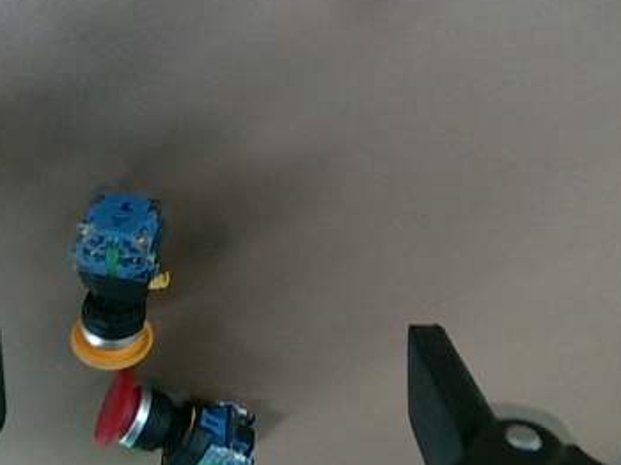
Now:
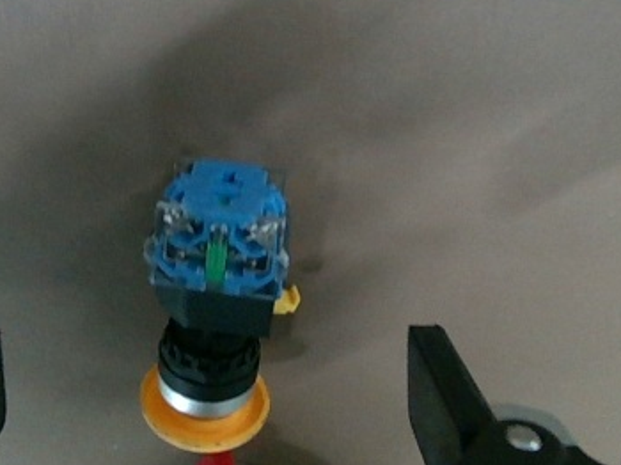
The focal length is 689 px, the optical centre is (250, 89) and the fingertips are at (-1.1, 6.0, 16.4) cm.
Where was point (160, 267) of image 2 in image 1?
[79, 260]
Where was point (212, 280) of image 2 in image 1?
[110, 269]
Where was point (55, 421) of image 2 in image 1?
[21, 344]
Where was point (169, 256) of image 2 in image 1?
[84, 254]
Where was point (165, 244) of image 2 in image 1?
[82, 247]
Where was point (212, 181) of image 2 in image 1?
[112, 209]
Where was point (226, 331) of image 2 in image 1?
[120, 298]
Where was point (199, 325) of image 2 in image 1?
[103, 295]
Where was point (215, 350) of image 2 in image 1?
[113, 309]
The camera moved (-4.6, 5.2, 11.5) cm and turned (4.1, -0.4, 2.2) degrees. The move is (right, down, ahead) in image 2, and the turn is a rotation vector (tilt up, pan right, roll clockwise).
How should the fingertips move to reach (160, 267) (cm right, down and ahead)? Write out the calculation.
In image 1: (79, 260)
Lens distortion: small
With the camera's turn undone = (79, 260) rotated by (-4.1, 0.4, -2.2) degrees = (88, 320)
Disparity in x = 88 - 160 = -72 px
Pixels from centre = 88 - 250 = -162 px
Depth = (focal length · move right - pixels from centre · move ahead) / disparity = (689 · (-4.6) - (-162) · 11.5) / (-72) = (-3169.4 - (-1863)) / (-72) = -1306.4 / (-72) = 18.1 cm
Right of the camera = (x - centre x) · depth / focal length = (160 - 250) · 18.1 / 689 = -2.4 cm
Down from the camera = (y - centre y) · depth / focal length = (267 - 89) · 18.1 / 689 = 4.7 cm
From the fingertips = (right, down, depth) - fingertips = (-2.4, 4.7, 18.1) - (-1.1, 6.0, 16.4) = (-1.3, -1.3, 1.7) cm
Would closing now pinch that exact spot? no
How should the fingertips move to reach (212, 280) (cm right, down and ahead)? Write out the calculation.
In image 1: (110, 269)
Lens distortion: small
With the camera's turn undone = (110, 269) rotated by (-4.1, 0.4, -2.2) degrees = (120, 328)
Disparity in x = 120 - 212 = -92 px
Pixels from centre = 120 - 250 = -130 px
Depth = (focal length · move right - pixels from centre · move ahead) / disparity = (689 · (-4.6) - (-130) · 11.5) / (-92) = (-3169.4 - (-1495)) / (-92) = -1674.4 / (-92) = 18.2 cm
Right of the camera = (x - centre x) · depth / focal length = (212 - 250) · 18.2 / 689 = -1.0 cm
Down from the camera = (y - centre y) · depth / focal length = (280 - 89) · 18.2 / 689 = 5.0 cm
From the fingertips = (right, down, depth) - fingertips = (-1.0, 5.0, 18.2) - (-1.1, 6.0, 16.4) = (0.1, -1.0, 1.8) cm
Would closing now pinch that exact spot? no
